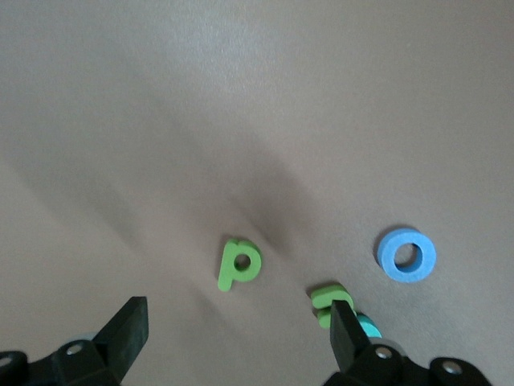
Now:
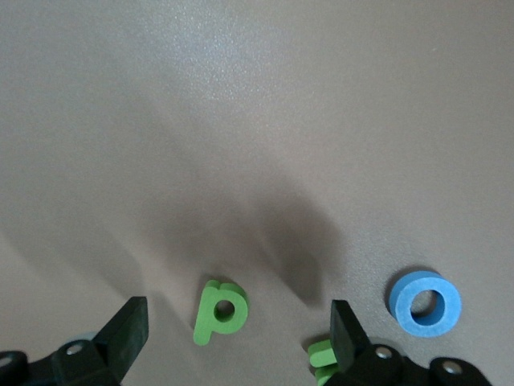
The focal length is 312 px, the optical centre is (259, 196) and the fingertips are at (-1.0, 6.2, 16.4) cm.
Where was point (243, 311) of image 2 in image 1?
[257, 263]
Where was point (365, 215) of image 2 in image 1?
[355, 184]
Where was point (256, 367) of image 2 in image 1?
[269, 311]
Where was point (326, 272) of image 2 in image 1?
[324, 231]
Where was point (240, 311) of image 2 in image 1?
[255, 263]
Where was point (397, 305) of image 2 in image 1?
[383, 256]
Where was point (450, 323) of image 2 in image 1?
[427, 270]
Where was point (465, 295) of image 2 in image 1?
[439, 247]
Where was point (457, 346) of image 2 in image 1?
[435, 291]
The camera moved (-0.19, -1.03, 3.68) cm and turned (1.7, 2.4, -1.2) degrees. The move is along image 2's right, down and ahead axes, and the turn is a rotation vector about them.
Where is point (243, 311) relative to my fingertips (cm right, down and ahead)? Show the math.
Same point in image 1: (257, 263)
Lens distortion: small
With the camera's turn undone = (257, 263) rotated by (-1.7, -2.4, 1.2) degrees = (242, 273)
Parallax in y = 273 - 311 = -38 px
Pixels from centre = 273 - 196 = 77 px
Depth = (focal length · move down - pixels from centre · move ahead) / parallax = (312 · (-1.03) - 77 · 3.68) / (-38) = (-321.36 - 283.36) / (-38) = -604.72 / (-38) = 15.9 cm
Right of the camera = (x - centre x) · depth / focal length = (243 - 259) · 15.9 / 312 = -0.8 cm
Down from the camera = (y - centre y) · depth / focal length = (311 - 196) · 15.9 / 312 = 5.9 cm
From the fingertips = (right, down, depth) - fingertips = (-0.8, 5.9, 15.9) - (-1.0, 6.2, 16.4) = (0.2, -0.3, -0.5) cm
Between the fingers? yes
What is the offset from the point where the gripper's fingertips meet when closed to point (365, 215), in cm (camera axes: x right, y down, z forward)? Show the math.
Same point in image 1: (355, 184)
Lens distortion: small
With the camera's turn undone = (355, 184) rotated by (-1.7, -2.4, 1.2) degrees = (341, 195)
Parallax in x = 341 - 365 = -24 px
Pixels from centre = 341 - 259 = 82 px
Depth = (focal length · move right - pixels from centre · move ahead) / parallax = (312 · (-0.19) - 82 · 3.68) / (-24) = (-59.28 - 301.76) / (-24) = -361.04 / (-24) = 15.0 cm
Right of the camera = (x - centre x) · depth / focal length = (365 - 259) · 15.0 / 312 = 5.1 cm
Down from the camera = (y - centre y) · depth / focal length = (215 - 196) · 15.0 / 312 = 0.9 cm
From the fingertips = (right, down, depth) - fingertips = (5.1, 0.9, 15.0) - (-1.0, 6.2, 16.4) = (6.1, -5.3, -1.4) cm
Between the fingers? no
